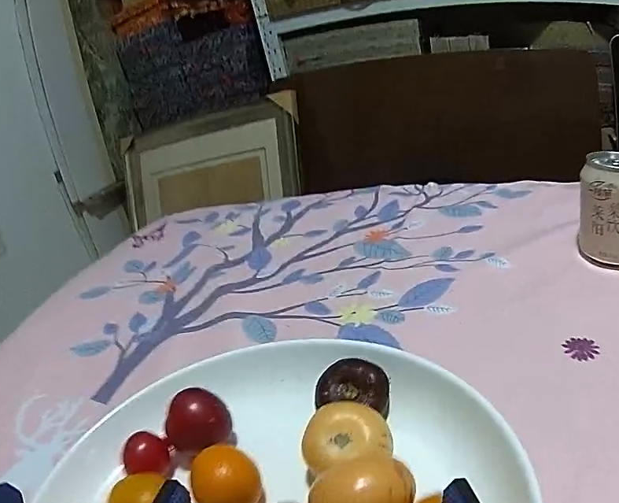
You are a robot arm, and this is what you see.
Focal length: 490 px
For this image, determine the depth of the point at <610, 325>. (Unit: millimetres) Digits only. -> 294
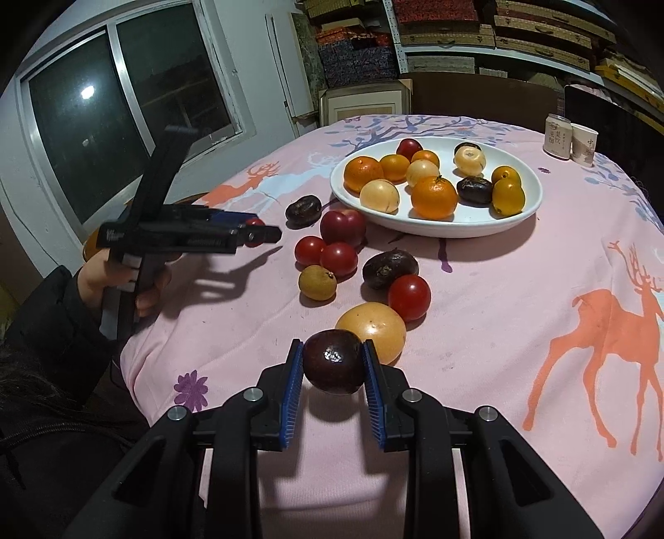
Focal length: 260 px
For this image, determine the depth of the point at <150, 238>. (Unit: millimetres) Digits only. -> 155
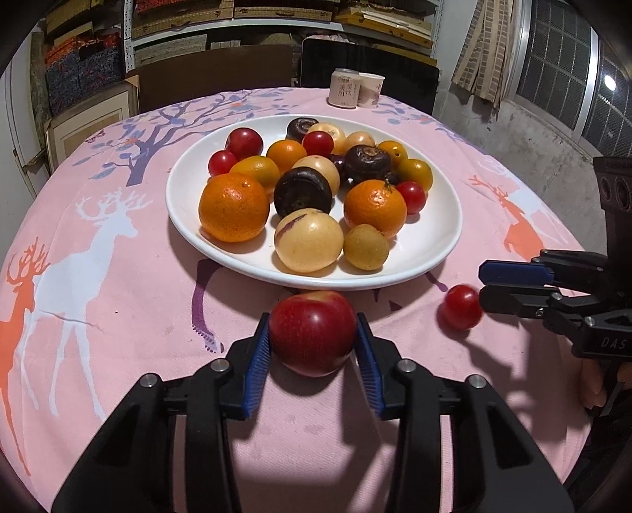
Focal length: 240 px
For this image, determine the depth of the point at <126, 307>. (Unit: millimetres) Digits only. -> 123
